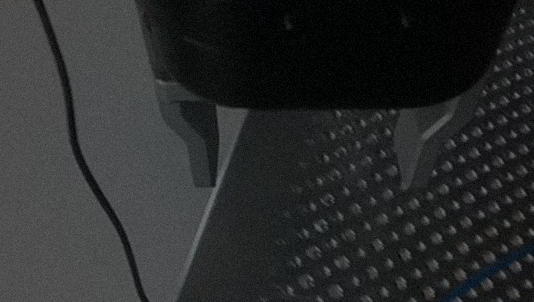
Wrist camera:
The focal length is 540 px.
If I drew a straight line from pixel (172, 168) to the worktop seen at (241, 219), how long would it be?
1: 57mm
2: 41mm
1
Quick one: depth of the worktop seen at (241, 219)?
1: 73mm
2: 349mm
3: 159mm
2
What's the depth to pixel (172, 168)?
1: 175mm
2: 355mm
2
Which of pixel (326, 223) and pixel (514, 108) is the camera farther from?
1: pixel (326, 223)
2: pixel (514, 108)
2
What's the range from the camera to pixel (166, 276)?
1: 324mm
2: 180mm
1
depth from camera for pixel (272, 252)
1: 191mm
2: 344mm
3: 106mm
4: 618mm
2
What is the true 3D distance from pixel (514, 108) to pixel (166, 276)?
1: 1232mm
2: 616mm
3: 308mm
3
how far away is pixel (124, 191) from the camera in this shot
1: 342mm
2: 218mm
1
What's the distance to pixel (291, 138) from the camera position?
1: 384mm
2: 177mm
1
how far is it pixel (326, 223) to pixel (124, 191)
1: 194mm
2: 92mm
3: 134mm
3
